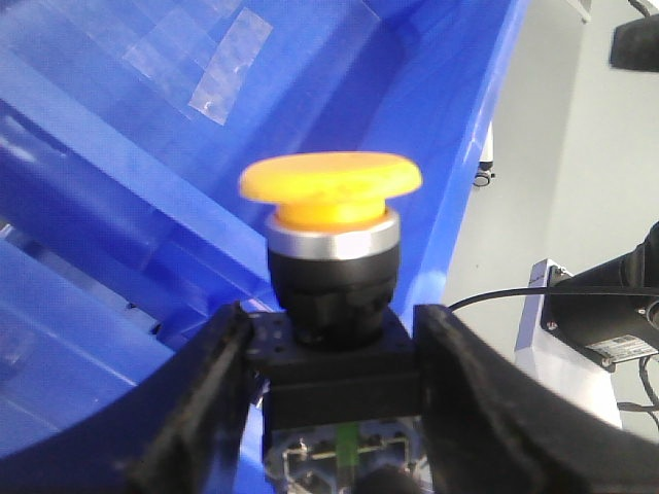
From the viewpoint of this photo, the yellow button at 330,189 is four inches away.
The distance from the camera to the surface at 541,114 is seventy-nine inches.
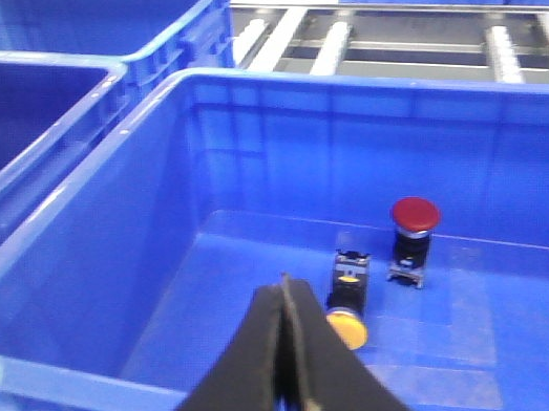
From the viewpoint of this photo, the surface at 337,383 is three inches away.
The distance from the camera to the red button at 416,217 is sixteen inches.
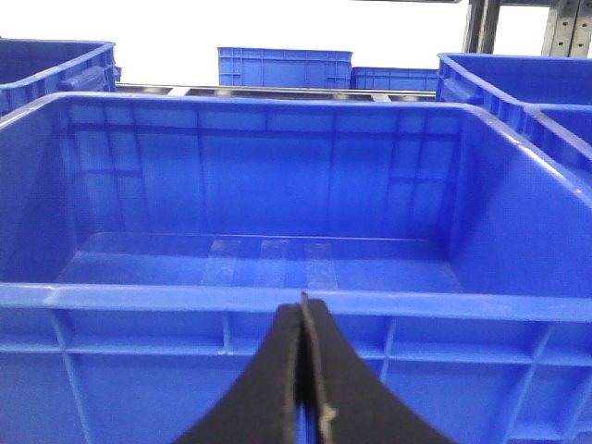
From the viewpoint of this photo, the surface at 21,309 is seven inches away.
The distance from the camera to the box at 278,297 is seven inches.
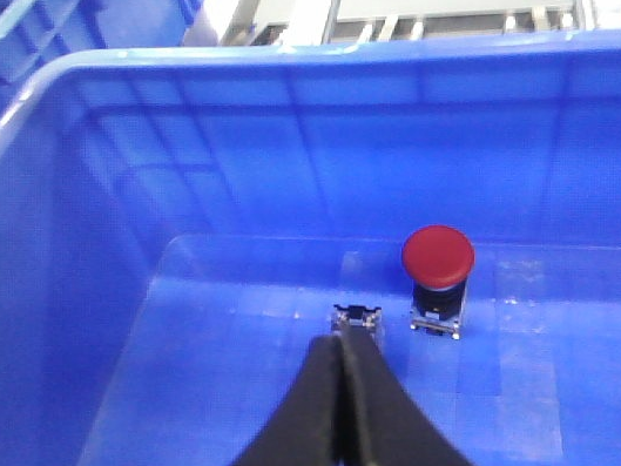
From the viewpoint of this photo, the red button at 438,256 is twelve inches away.
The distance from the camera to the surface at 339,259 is sixteen inches.
